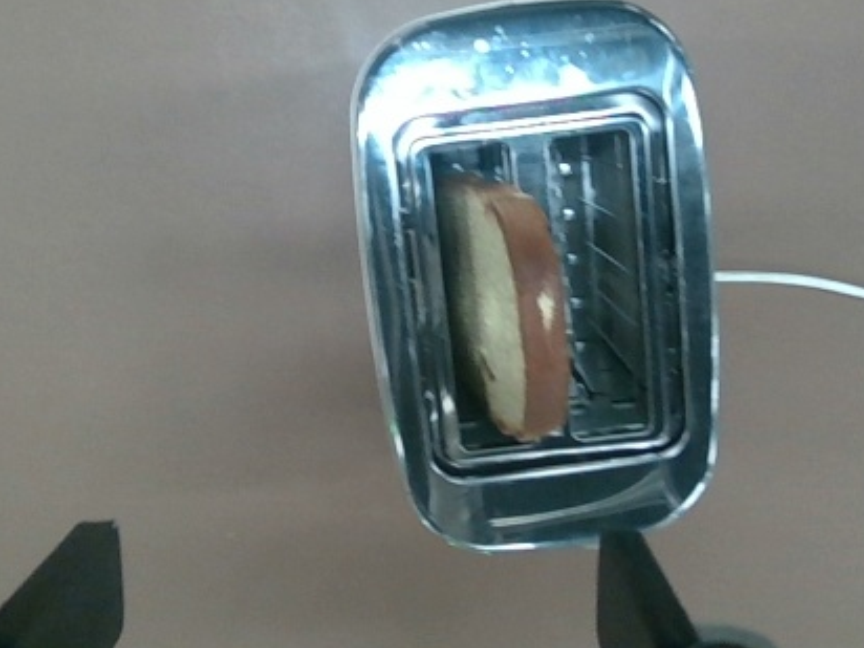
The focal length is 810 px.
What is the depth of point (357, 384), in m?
0.557
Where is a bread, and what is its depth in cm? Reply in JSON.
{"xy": [498, 256], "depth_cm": 32.2}
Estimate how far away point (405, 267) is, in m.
0.357
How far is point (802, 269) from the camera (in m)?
0.543
